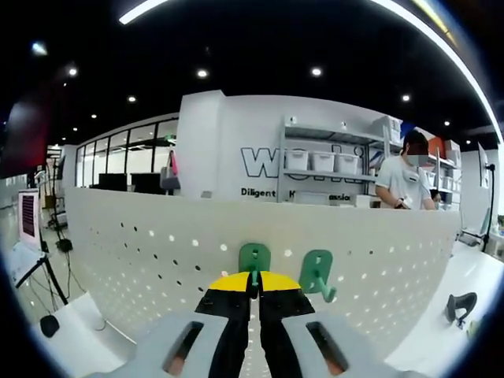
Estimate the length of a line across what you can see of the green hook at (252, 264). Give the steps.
True size ≈ 2.4 cm
Opposite edges: (238, 264), (269, 266)
Size in pixels = sqrt((269 - 238)^2 + (266 - 264)^2) = 31 px
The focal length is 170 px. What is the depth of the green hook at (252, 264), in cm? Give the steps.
Depth = focal length * true size / size in pixels = 170 * 2.4 / 31 = 13.2 cm
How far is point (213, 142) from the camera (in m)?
2.335
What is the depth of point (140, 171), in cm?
330.3
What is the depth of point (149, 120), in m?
3.210
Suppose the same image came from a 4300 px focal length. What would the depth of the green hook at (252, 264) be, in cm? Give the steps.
Depth = focal length * true size / size in pixels = 4300 * 2.4 / 31 = 332.9 cm
